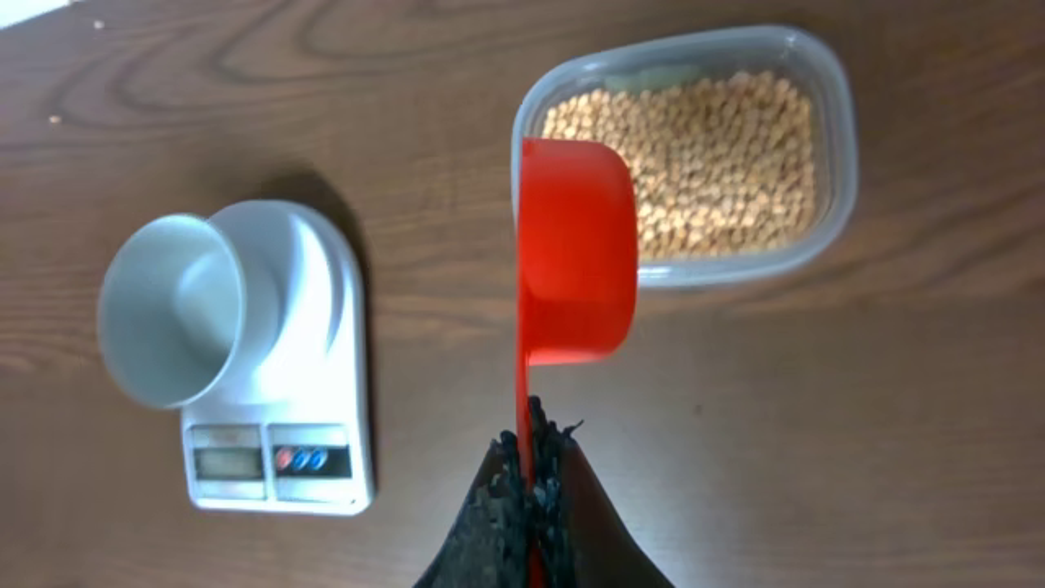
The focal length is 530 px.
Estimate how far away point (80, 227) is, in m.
0.476
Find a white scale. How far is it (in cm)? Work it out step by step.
Location: (273, 432)
Endpoints: (277, 201), (277, 512)
Size in pixels = 512 - 201 = 311 px
Physical size: about 21.7 cm
Depth = focal length * physical size / size in pixels = 530 * 21.7 / 311 = 37.0 cm
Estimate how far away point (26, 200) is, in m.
0.502
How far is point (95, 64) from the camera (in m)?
0.488
